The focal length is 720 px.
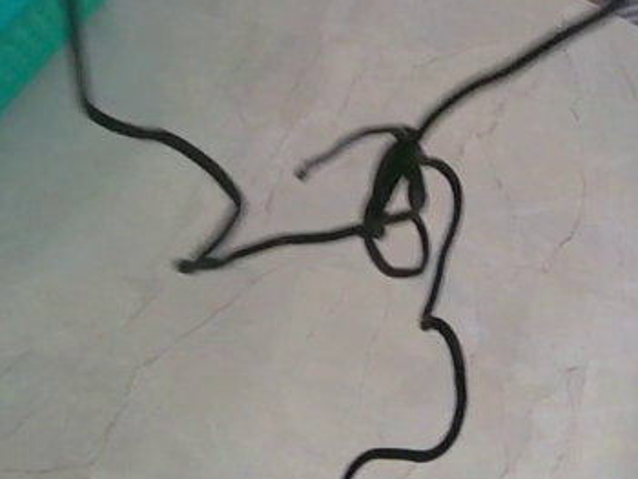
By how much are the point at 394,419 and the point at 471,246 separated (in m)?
0.10

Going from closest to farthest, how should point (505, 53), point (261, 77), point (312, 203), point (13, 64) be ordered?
point (13, 64)
point (312, 203)
point (261, 77)
point (505, 53)

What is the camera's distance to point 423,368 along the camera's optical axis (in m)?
0.29

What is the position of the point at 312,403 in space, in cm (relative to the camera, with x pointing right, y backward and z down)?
(-0.2, -26.7, 5.9)

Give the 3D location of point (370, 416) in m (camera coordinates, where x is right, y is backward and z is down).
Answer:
(0.019, -0.270, 0.065)

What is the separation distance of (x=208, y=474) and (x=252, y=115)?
0.17 metres

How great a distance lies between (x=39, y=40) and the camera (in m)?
0.28

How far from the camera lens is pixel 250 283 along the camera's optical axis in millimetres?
289

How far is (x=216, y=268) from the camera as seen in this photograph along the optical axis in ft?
0.95

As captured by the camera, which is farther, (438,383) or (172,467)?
(438,383)

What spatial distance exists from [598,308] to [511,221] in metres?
0.06

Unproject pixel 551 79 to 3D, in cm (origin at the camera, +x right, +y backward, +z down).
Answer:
(14.0, -42.6, -9.7)

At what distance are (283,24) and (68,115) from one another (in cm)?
13.6

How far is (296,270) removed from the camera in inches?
11.75

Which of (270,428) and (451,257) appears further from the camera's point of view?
(451,257)

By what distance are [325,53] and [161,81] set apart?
94 millimetres

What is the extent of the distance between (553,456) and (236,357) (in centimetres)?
12.6

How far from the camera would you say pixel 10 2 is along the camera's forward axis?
7.74 inches

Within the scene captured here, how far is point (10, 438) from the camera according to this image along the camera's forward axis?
233 millimetres

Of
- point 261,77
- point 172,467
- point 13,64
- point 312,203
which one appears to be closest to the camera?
point 172,467

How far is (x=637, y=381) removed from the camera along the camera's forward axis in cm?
31.2

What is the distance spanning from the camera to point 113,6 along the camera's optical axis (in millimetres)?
362

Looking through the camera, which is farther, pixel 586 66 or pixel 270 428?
pixel 586 66
